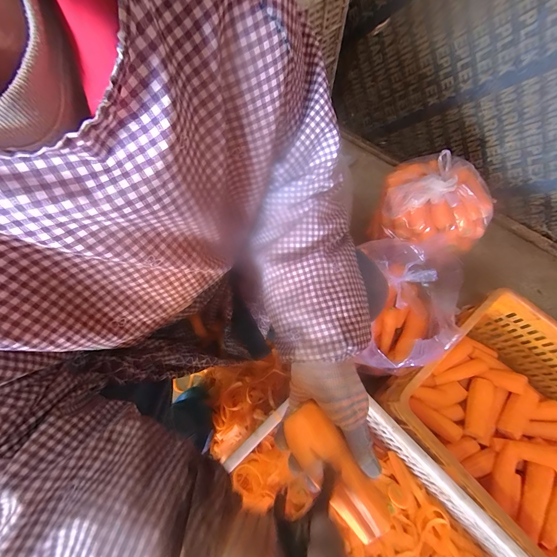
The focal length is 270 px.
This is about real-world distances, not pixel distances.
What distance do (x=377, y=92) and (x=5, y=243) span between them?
108.6 centimetres

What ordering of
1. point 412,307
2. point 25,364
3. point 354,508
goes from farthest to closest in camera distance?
1. point 412,307
2. point 354,508
3. point 25,364

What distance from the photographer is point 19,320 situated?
156mm

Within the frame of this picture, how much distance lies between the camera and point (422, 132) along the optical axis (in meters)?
0.896

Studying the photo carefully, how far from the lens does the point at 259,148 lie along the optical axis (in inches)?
8.08

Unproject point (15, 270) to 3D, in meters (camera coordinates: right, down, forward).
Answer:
(-0.150, -0.005, 0.152)

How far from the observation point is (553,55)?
637 millimetres

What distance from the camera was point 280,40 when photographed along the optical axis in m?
0.161

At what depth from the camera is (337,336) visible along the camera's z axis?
241 mm

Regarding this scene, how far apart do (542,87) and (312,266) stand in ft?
2.888

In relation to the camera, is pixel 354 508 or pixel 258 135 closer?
pixel 258 135

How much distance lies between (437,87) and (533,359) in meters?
0.792

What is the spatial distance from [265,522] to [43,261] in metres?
0.234

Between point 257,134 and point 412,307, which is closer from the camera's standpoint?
point 257,134

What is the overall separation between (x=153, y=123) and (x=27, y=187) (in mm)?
61

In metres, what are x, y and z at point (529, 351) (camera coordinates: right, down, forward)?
(0.521, 0.151, 0.553)

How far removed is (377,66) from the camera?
2.849 feet

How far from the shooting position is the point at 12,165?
113 mm

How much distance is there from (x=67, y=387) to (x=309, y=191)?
0.942ft

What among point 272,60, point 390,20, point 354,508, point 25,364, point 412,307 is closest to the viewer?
point 272,60

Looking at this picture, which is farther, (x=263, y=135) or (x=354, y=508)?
(x=354, y=508)

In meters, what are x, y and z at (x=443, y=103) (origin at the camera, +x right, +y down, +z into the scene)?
(0.510, -0.542, 0.826)

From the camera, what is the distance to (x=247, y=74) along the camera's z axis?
16.5 cm
